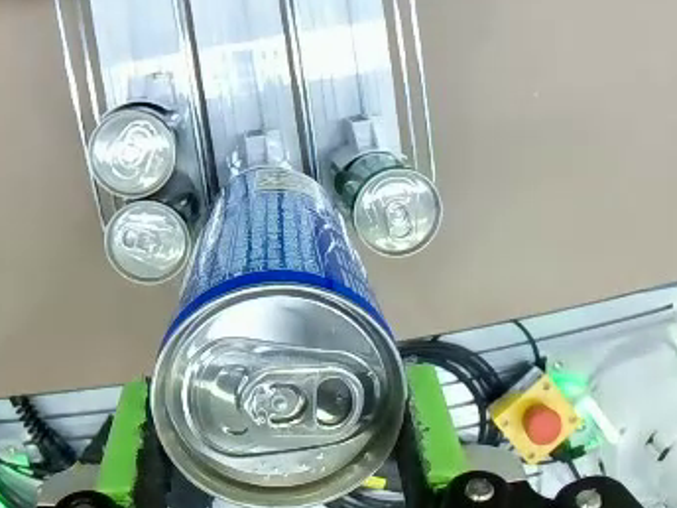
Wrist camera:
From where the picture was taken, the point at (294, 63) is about 0.510 meters away.
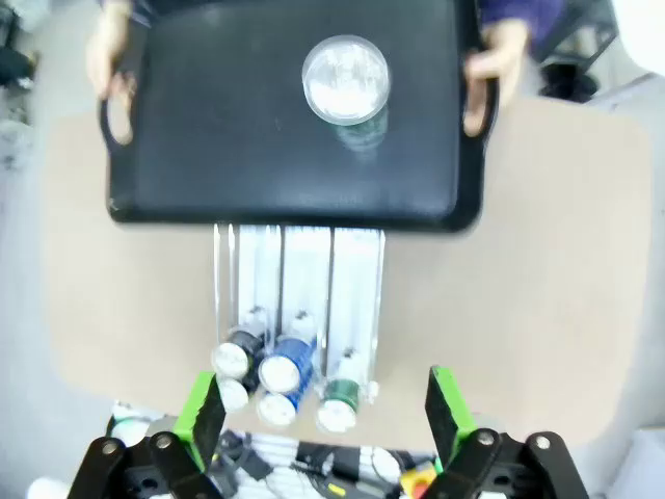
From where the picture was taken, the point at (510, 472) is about 0.092 meters away.
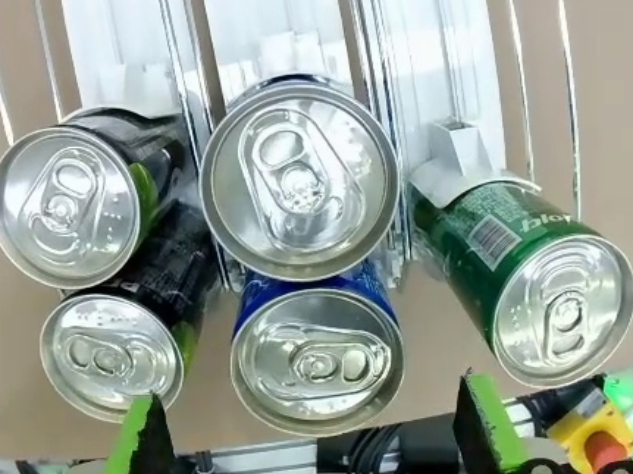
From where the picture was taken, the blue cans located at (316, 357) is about 0.148 meters away.
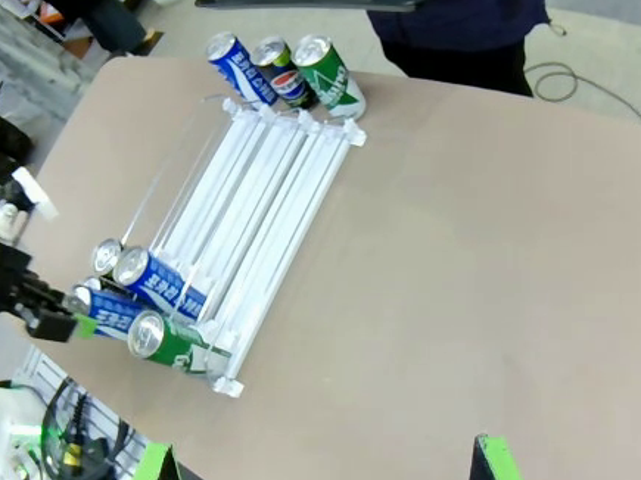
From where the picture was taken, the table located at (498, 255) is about 0.569 meters away.
